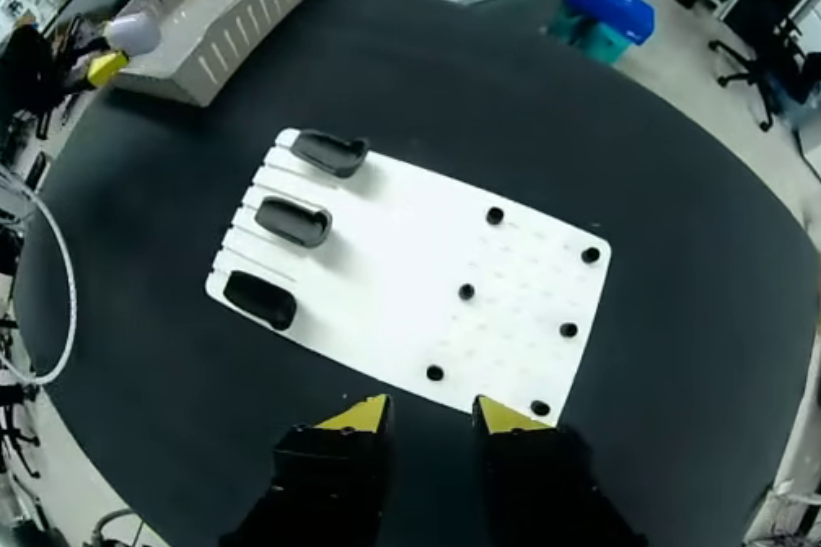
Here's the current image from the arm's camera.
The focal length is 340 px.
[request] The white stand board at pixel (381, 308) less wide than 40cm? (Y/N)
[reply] Y.
